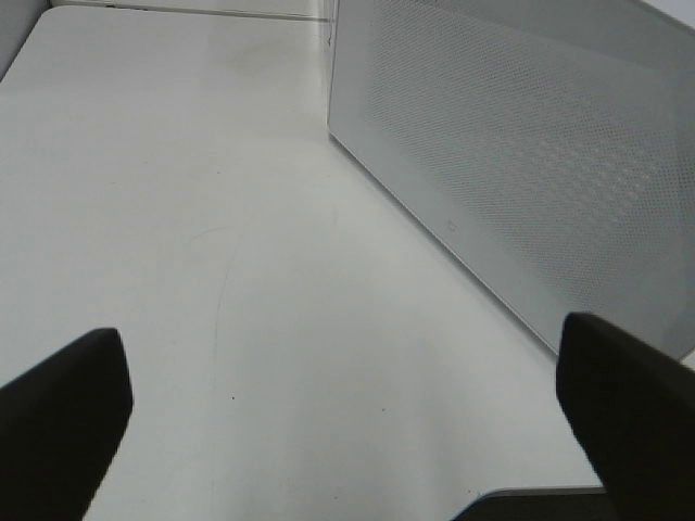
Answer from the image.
**Question:** how far the surface at (165, 256) from the surface at (37, 264)
[mm] Just the number.
**Answer:** 96

**Question:** What's the distance from my viewpoint to the surface at (666, 180) (mm)? Just the number.
**Answer:** 273

**Question:** Need to know the nearer one: the surface at (98, 398) or the surface at (165, 256).
**Answer:** surface at (98, 398)

**Question:** From the camera, how far is the surface at (288, 194) (mm)? Just the number.
**Answer:** 497

**Question:** How distant is the surface at (666, 180) from the surface at (288, 194) (mm)? Just the number.
**Answer:** 311

